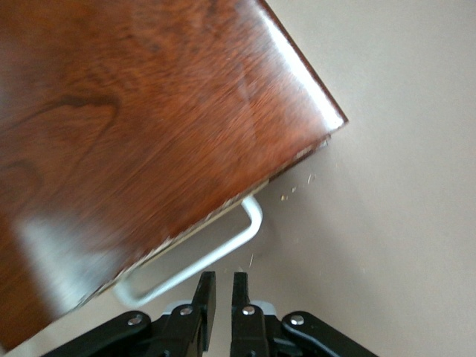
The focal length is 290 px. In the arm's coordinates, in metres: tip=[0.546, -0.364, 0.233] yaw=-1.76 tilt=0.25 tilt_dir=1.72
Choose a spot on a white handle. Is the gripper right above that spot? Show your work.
White handle: at (251, 207)
Spot straight below the gripper: (252, 236)
Error right in the image: about 0.001 m
Error up in the image: about 0.026 m
Image right, in the arm's axes = (cos(yaw), sin(yaw)) = (cos(-1.76), sin(-1.76)) = (-0.188, -0.982)
Image up, in the arm's axes = (-sin(yaw), cos(yaw)) = (0.982, -0.188)
Move = error right * image right + error up * image up = 0.001 * (-0.188, -0.982) + 0.026 * (0.982, -0.188) = (0.025, -0.006) m
Target = tip + move = (0.546, -0.364) + (0.025, -0.006) = (0.571, -0.370) m
Length of the move = sqrt(0.025^2 + (-0.006)^2) = 0.026 m
Lined up (within 0.02 m)? 0.026 >= 0.02, so no
